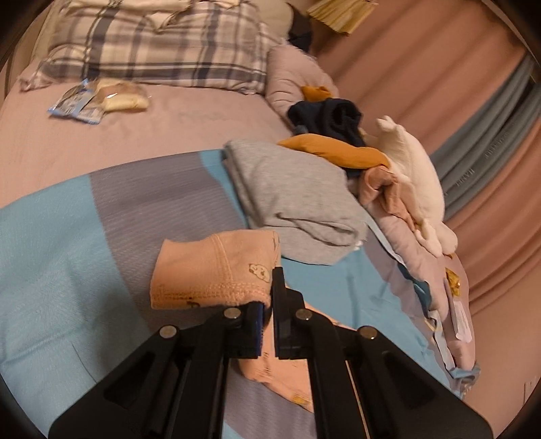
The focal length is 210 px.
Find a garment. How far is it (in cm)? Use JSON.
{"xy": [296, 194], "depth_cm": 26.9}
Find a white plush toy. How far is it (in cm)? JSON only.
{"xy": [412, 166], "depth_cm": 53.6}
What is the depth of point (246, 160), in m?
0.279
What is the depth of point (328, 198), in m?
0.292
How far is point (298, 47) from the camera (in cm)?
80.6
